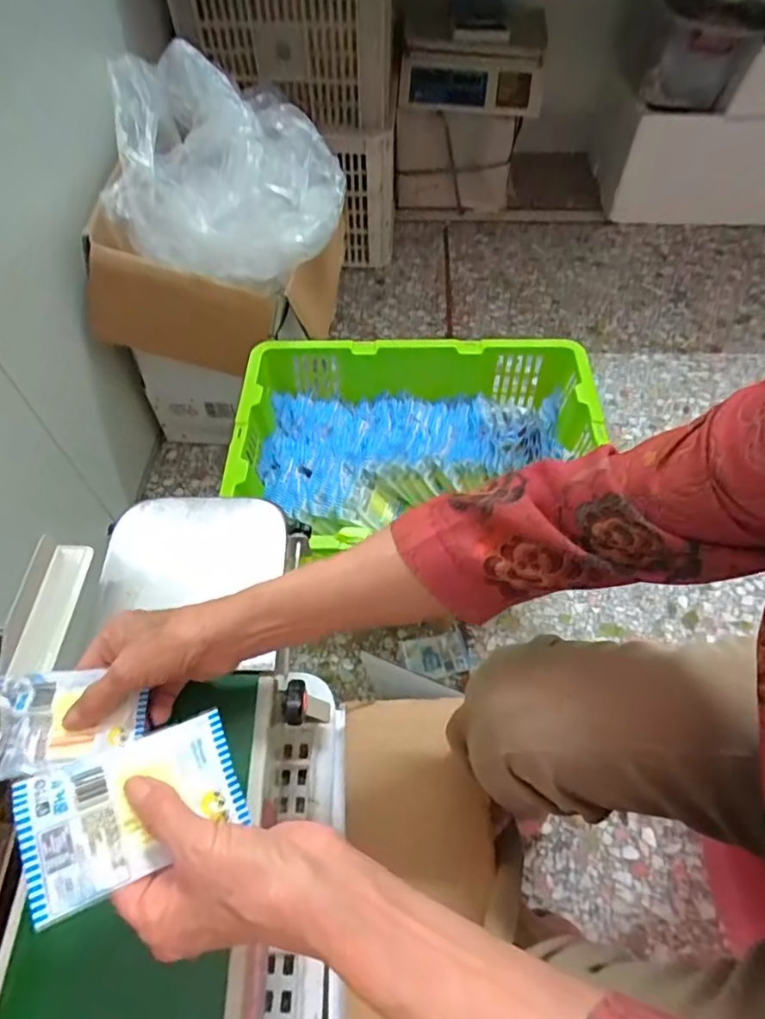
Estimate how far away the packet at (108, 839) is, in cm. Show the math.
Edge pixels: (21, 861), (238, 781)
Real span ≈ 12.1 cm
Span in pixels = √((238 - 21)² + (861 - 781)²) = 231 px
Focal length ≈ 580 px
Distance from the camera = focal length · real span / span in pixels = 580 · 12.1 / 231 = 30.4 cm
